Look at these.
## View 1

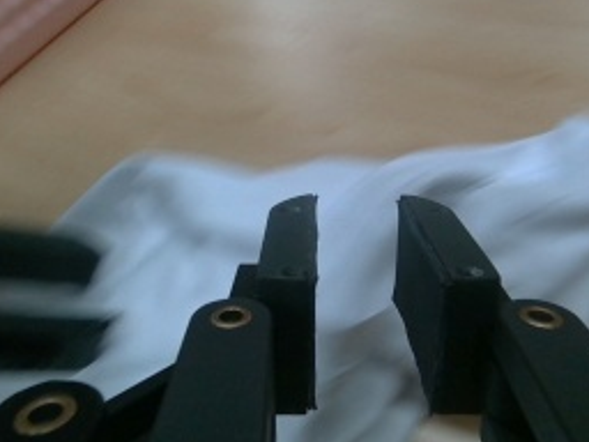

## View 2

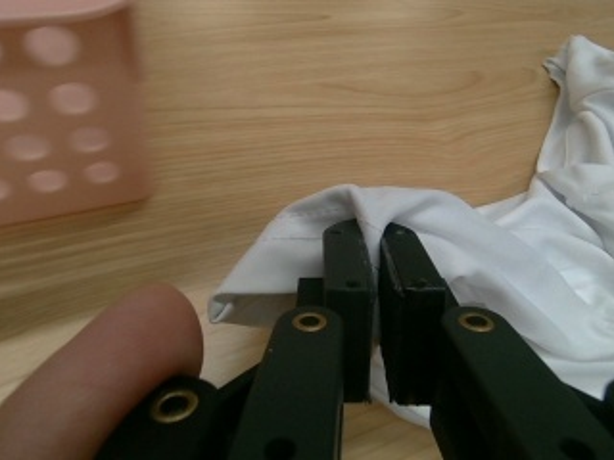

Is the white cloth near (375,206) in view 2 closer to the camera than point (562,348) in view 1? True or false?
False.
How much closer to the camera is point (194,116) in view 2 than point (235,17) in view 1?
14.4 centimeters.
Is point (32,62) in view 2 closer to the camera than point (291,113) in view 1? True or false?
True.
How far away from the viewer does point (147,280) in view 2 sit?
Roughly 14.3 centimeters.
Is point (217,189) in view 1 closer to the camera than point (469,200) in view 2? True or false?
False.
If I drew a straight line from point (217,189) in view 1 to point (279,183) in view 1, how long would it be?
Roughly 2.8 centimeters.
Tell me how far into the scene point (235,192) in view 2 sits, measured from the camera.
Roughly 16.7 centimeters.
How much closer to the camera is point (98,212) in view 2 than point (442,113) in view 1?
8.5 centimeters.
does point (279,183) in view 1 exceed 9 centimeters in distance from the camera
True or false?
True.
